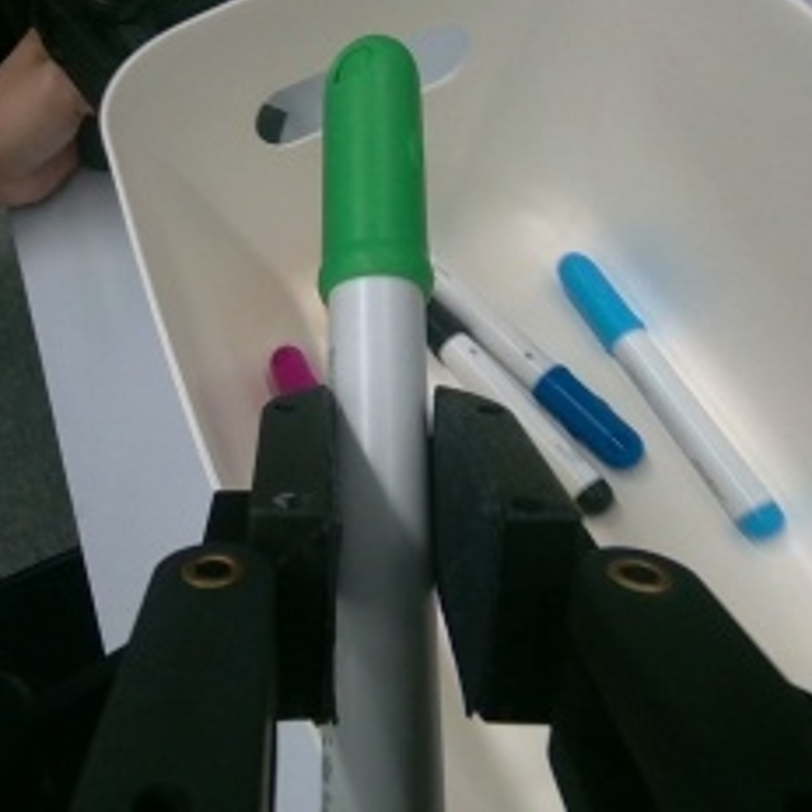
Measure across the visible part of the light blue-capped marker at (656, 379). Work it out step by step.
Actual size ≈ 13.3 cm
Edge pixels: (565, 256), (772, 535)
Size in pixels = √((772 - 565)² + (535 - 256)²) = 347 px
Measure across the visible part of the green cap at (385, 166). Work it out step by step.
Actual size ≈ 1.7 cm
Edge pixels: (327, 166), (421, 166)
Size in pixels = 421 - 327 = 94 px
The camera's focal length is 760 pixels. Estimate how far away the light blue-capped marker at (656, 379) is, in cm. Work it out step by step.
Distance from the camera = focal length · actual size / size in pixels = 760 · 13.3 / 347 = 29.1 cm
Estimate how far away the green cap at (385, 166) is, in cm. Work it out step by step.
Distance from the camera = focal length · actual size / size in pixels = 760 · 1.7 / 94 = 13.7 cm
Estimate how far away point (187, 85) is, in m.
0.251
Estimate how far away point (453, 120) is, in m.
0.305
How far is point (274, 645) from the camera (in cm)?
6.2
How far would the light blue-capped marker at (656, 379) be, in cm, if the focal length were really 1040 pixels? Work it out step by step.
Distance from the camera = focal length · actual size / size in pixels = 1040 · 13.3 / 347 = 39.9 cm
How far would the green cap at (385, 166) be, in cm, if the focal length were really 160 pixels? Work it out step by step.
Distance from the camera = focal length · actual size / size in pixels = 160 · 1.7 / 94 = 2.9 cm
